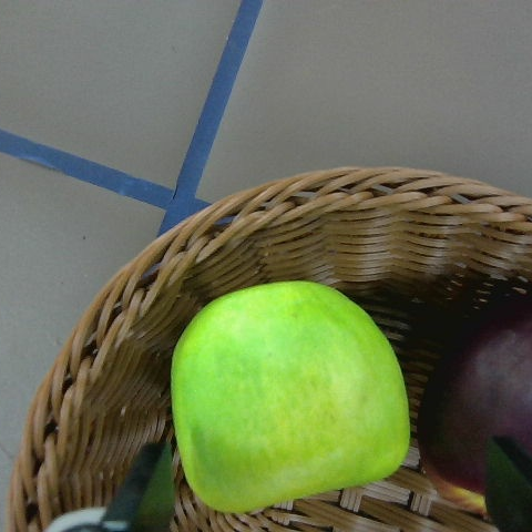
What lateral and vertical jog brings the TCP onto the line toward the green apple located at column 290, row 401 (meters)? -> Left: 0.011 m, up: 0.017 m
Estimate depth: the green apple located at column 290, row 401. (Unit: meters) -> Roughly 0.156 m
